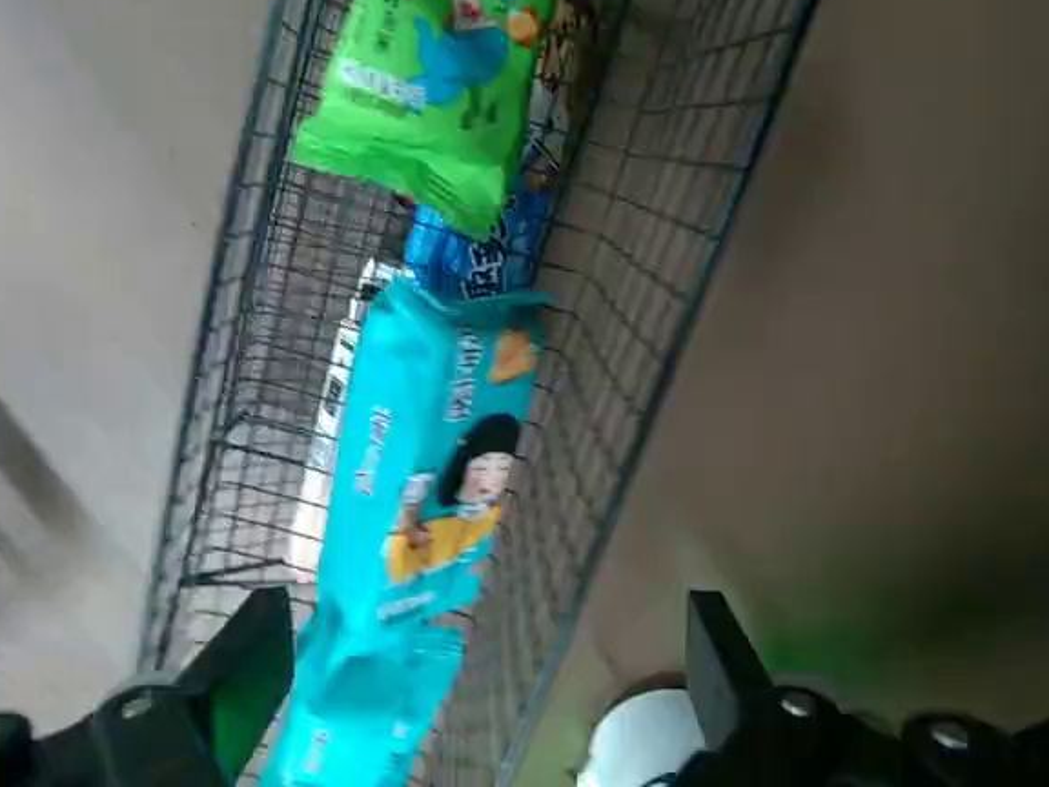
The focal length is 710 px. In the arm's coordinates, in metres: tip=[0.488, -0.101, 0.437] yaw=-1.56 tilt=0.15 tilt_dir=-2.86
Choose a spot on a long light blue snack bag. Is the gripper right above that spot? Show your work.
Long light blue snack bag: at (425, 494)
Going straight down, the gripper lands at: (496, 488)
Gap right in the image ≈ -0.018 m
Gap up in the image ≈ 0.009 m
Image right, in the arm's axes = (cos(yaw), sin(yaw)) = (cos(-1.56), sin(-1.56)) = (0.011, -1.000)
Image up, in the arm's axes = (-sin(yaw), cos(yaw)) = (1.000, 0.011)
Move = gap right × image right + gap up × image up = -0.018 × (0.011, -1.000) + 0.009 × (1.000, 0.011) = (0.009, 0.018) m
Goal = tip + move = (0.488, -0.101) + (0.009, 0.018) = (0.497, -0.083) m
Length of the move = √(0.009² + 0.018²) = 0.02012 m
Lined up (within 0.02 m)? 0.02012 ≥ 0.02, so no
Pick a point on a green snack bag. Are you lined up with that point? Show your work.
Green snack bag: at (441, 57)
Going straight down, the gripper lands at: (496, 488)
Gap right in the image ≈ -0.010 m
Gap up in the image ≈ 0.117 m
Image right, in the arm's axes = (cos(yaw), sin(yaw)) = (cos(-1.56), sin(-1.56)) = (0.011, -1.000)
Image up, in the arm's axes = (-sin(yaw), cos(yaw)) = (1.000, 0.011)
Move = gap right × image right + gap up × image up = -0.010 × (0.011, -1.000) + 0.117 × (1.000, 0.011) = (0.117, 0.011) m
Goal = tip + move = (0.488, -0.101) + (0.117, 0.011) = (0.605, -0.090) m
Length of the move = √(0.117² + 0.011²) = 0.118 m
Lined up (within 0.02 m)? 0.118 ≥ 0.02, so no
